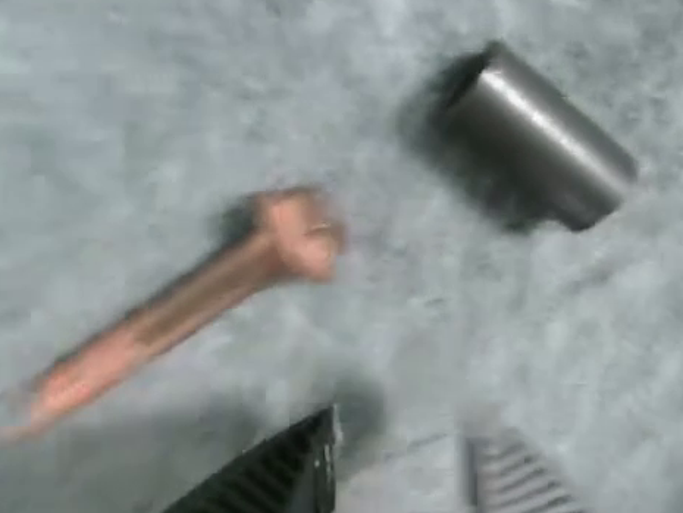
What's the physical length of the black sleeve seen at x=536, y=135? 3.9 cm
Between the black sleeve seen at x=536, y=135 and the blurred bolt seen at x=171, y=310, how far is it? 7.5 cm
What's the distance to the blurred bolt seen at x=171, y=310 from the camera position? 12.8 cm
